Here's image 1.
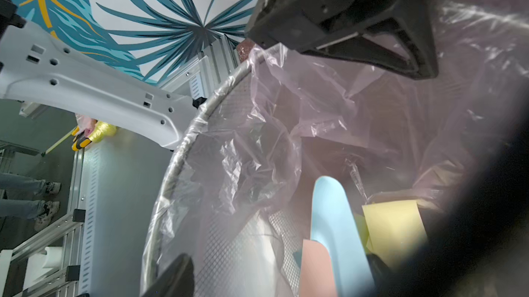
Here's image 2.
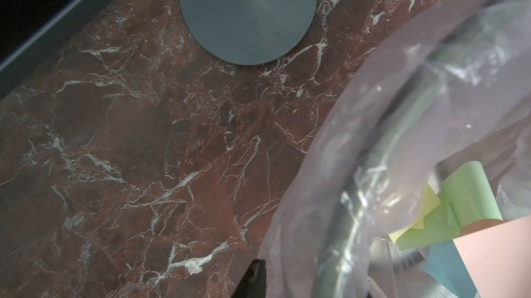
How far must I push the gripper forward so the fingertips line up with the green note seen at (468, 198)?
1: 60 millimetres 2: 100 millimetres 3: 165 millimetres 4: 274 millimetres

2

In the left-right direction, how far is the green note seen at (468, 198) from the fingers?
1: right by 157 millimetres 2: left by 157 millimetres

1

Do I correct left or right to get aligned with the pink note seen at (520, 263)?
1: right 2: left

1

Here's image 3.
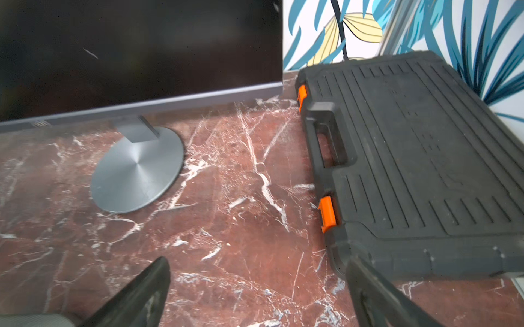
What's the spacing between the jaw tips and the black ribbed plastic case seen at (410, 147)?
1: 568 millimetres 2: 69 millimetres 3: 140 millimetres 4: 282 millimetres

4

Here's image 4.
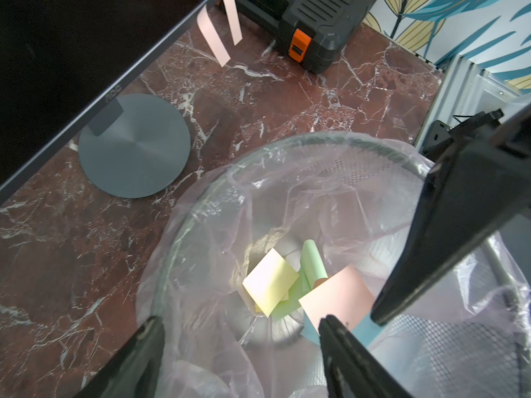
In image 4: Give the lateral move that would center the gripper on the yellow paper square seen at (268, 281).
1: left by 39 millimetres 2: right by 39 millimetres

2

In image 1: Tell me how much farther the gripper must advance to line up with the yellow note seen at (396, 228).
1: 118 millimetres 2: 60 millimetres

1

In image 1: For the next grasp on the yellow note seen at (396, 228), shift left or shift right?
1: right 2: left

1

